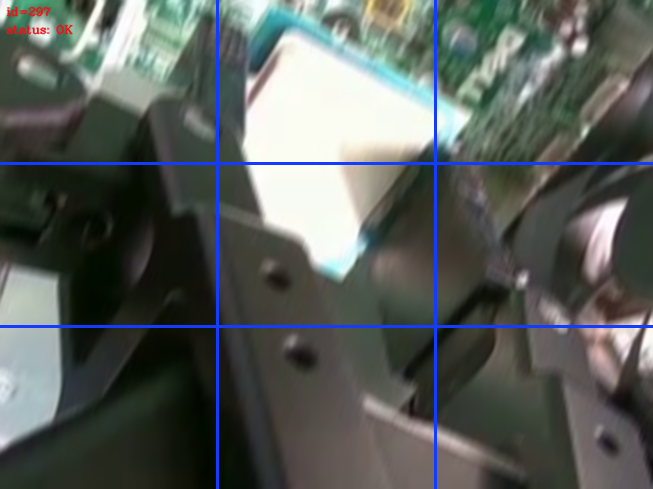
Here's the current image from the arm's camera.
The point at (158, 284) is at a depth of 10 centimetres.
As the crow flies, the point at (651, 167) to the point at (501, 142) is 7 centimetres.
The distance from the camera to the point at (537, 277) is 25 centimetres.
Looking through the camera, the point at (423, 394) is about 13 centimetres away.
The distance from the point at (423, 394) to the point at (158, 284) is 5 centimetres.
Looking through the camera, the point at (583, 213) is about 24 centimetres away.
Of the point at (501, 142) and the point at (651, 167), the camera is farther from the point at (501, 142).
